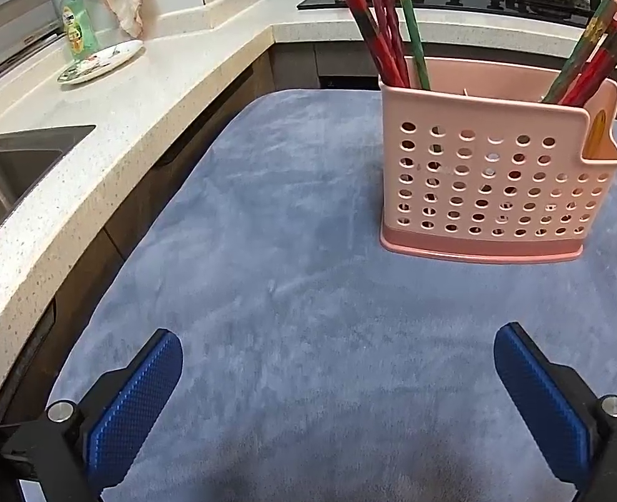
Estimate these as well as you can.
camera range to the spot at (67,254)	320 mm
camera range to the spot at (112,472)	69 mm
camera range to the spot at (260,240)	344 mm
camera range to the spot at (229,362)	268 mm
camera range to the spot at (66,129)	466 mm
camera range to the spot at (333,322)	280 mm
